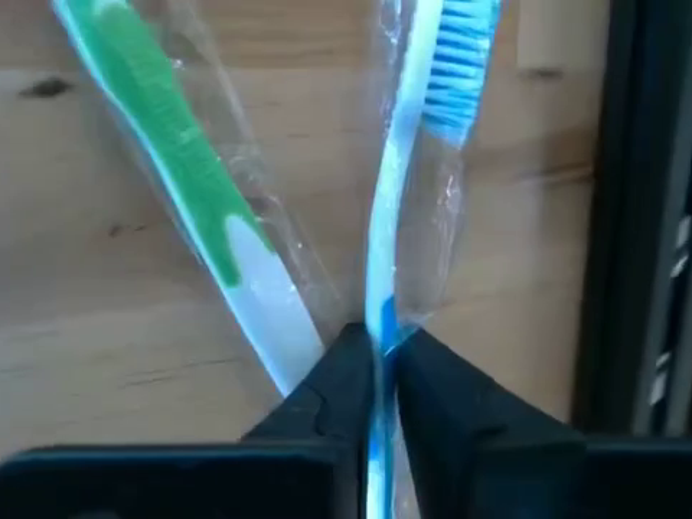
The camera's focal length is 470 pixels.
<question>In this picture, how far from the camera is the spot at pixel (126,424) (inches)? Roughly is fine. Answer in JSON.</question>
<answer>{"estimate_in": 4}</answer>
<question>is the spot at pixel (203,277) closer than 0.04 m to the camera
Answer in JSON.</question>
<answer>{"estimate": false}</answer>
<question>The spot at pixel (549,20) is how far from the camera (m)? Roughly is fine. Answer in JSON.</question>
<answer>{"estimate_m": 0.10}</answer>
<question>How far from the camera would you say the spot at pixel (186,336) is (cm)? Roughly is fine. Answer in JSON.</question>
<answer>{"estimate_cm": 9}</answer>
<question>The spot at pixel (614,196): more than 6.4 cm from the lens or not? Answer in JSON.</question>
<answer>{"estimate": true}</answer>
